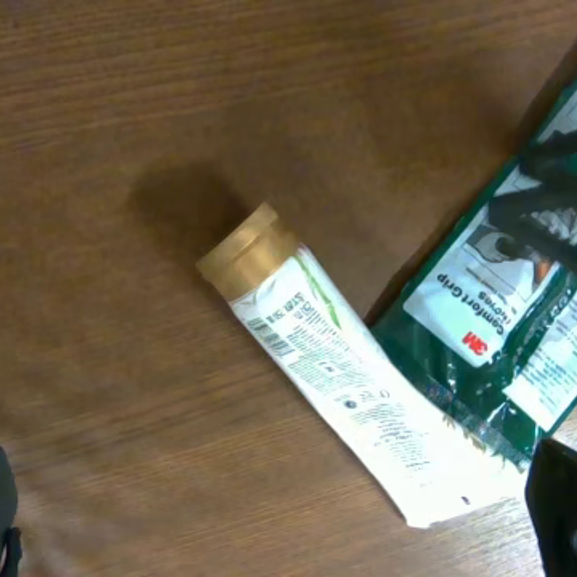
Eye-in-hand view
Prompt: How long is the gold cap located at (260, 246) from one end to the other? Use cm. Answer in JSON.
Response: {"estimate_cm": 4.4}

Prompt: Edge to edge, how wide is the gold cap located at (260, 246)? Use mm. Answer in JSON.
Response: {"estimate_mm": 26}

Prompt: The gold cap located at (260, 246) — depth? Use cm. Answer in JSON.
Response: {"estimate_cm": 23.9}

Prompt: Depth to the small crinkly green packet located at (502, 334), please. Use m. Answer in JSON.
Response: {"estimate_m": 0.305}

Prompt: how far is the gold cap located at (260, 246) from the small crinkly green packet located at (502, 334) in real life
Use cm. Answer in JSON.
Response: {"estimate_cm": 16.1}

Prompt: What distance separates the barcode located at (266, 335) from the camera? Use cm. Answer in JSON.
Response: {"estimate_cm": 25.3}

